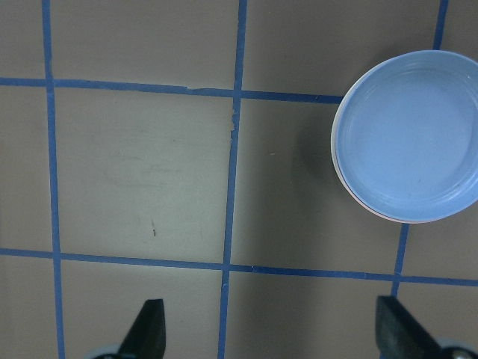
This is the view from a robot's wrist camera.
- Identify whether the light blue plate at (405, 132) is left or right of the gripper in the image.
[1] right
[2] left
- 1
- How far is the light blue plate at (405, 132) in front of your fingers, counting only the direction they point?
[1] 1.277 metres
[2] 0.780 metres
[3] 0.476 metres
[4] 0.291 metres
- 4
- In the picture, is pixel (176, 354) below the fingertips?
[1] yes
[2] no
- 1
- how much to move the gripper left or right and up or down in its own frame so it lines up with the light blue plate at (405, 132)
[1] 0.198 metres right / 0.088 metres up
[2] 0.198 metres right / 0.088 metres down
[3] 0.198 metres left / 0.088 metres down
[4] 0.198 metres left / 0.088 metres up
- 1
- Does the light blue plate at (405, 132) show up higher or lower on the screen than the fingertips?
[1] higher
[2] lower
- 1
